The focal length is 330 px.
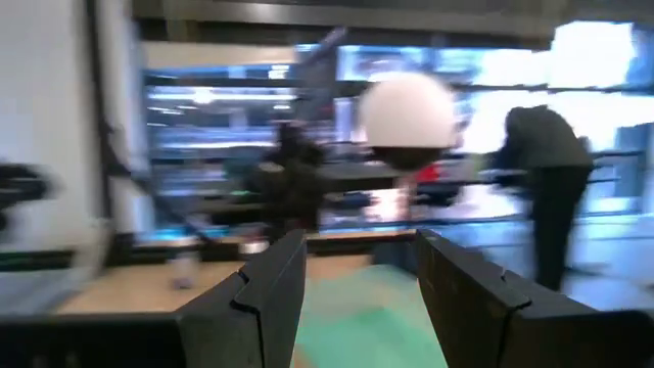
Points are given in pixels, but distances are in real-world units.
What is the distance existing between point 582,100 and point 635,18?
0.910m

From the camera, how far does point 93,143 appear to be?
67.8 cm

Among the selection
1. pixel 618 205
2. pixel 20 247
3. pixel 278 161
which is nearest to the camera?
pixel 278 161

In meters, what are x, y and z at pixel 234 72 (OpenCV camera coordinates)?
(-0.918, -1.078, 3.129)

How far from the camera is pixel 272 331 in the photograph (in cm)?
6.9

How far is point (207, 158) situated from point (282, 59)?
119.6 centimetres

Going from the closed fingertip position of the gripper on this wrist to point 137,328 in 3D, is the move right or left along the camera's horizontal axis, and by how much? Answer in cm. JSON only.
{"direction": "left", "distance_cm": 3.2}

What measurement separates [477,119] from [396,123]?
3313 millimetres

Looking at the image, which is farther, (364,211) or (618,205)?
(618,205)

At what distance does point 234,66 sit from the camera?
3123 mm

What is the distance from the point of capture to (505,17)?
331.3cm

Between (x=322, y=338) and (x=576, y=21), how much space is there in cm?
432.9

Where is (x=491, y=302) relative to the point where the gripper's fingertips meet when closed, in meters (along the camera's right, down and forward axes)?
(0.020, 0.004, -0.045)

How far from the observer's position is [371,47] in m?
3.246

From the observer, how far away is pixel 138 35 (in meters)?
2.973

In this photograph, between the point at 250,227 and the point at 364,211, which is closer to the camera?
the point at 250,227

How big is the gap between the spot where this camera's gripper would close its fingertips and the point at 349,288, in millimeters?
458

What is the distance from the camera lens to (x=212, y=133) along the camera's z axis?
3194mm

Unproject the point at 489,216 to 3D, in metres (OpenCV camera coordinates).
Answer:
(1.828, 0.347, 3.817)

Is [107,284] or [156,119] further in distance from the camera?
[156,119]

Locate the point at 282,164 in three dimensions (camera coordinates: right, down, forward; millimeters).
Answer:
(-87, -39, 591)

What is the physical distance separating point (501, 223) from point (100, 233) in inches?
172.58

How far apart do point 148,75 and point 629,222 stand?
561.3cm

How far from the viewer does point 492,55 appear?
3381 millimetres

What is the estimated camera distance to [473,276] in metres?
0.071

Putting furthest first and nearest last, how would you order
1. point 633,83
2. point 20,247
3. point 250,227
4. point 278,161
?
point 633,83
point 250,227
point 20,247
point 278,161

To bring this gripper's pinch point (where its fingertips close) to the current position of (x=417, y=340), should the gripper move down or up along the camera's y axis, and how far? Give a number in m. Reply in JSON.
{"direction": "down", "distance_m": 0.194}
